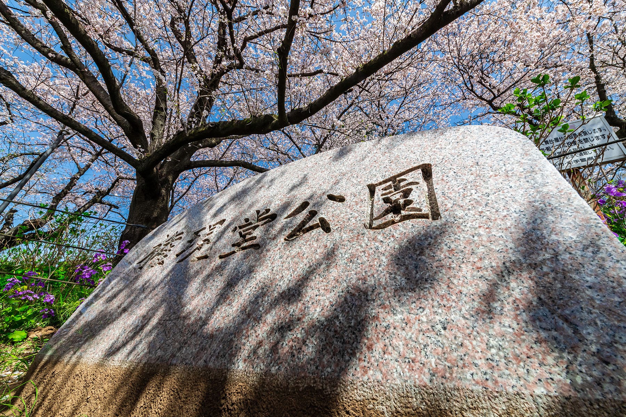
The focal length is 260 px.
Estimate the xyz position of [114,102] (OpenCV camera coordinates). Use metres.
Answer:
(-3.68, -1.97, 4.79)

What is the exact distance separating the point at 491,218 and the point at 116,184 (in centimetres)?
1206

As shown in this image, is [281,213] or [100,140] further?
[100,140]

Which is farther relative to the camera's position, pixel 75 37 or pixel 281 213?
pixel 75 37

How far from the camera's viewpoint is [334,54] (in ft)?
20.5

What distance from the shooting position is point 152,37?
241 inches

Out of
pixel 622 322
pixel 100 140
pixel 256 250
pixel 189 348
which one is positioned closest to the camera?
pixel 622 322

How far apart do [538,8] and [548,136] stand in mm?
4706

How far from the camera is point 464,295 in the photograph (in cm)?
96

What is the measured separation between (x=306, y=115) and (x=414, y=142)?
2.07 metres

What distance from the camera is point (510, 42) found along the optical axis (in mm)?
6773

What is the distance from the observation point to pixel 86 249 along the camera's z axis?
3885 mm

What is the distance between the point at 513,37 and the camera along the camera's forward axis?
21.7 ft

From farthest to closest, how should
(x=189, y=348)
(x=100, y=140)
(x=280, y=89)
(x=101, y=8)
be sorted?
(x=101, y=8), (x=100, y=140), (x=280, y=89), (x=189, y=348)

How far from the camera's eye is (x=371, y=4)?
562cm

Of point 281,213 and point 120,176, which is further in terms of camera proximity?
point 120,176

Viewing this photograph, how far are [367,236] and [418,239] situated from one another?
27cm

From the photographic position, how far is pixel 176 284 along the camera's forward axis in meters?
2.17

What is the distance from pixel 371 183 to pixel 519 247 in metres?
0.93

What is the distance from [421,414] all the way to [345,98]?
335 inches

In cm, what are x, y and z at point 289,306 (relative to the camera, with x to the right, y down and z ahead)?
(-12, 49, 130)

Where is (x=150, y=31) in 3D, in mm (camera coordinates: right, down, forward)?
(-3814, -4165, 6070)

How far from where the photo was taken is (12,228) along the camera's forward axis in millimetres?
6121
